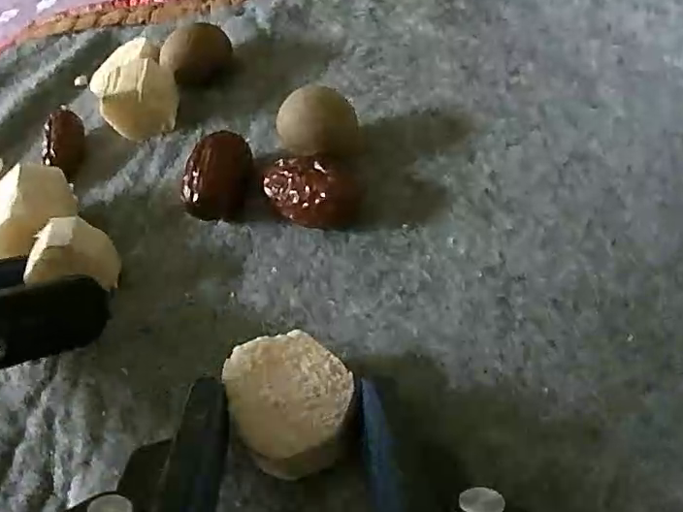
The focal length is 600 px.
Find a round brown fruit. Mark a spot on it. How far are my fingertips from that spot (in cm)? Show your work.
Where the fingertips would meet: pixel (293, 405), depth ≈ 12.9 cm
Round brown fruit: pixel (200, 49), depth ≈ 19.6 cm
Forward = object depth - fingertip depth = 19.6 - 12.9 = 6.7 cm
Right of the fingertips ≈ -3.1 cm
Down from the fingertips ≈ -10.2 cm
Straight-line distance = √(forward² + right² + down²) = √(6.7² + (-3.1)² + (-10.2)²) = 12.6 cm
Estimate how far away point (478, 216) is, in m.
0.143
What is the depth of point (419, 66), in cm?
18.3
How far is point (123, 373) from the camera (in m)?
0.147
